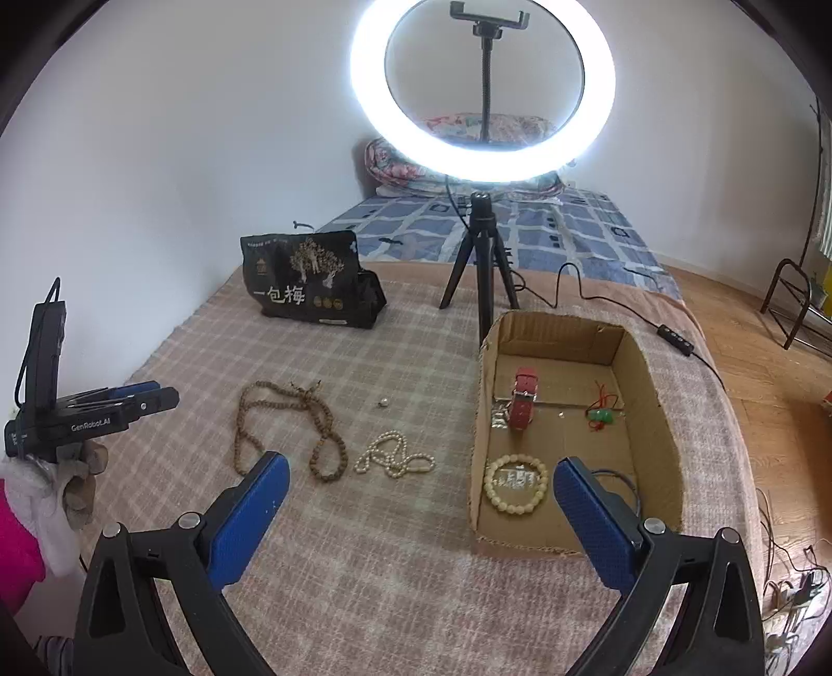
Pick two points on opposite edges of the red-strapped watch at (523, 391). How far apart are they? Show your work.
True span: about 5.7 cm
Edge pixels: (517, 429), (528, 368)
Span in the image = sqrt((528 - 517)^2 + (429 - 368)^2) = 62 px
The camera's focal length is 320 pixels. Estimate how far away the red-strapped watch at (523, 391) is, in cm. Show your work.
Depth = focal length * true span / span in the image = 320 * 5.7 / 62 = 29.4 cm
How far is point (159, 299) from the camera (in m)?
0.475
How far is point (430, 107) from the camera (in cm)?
118.7
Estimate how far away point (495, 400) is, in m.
0.336
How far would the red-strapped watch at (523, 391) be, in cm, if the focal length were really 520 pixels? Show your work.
Depth = focal length * true span / span in the image = 520 * 5.7 / 62 = 47.8 cm
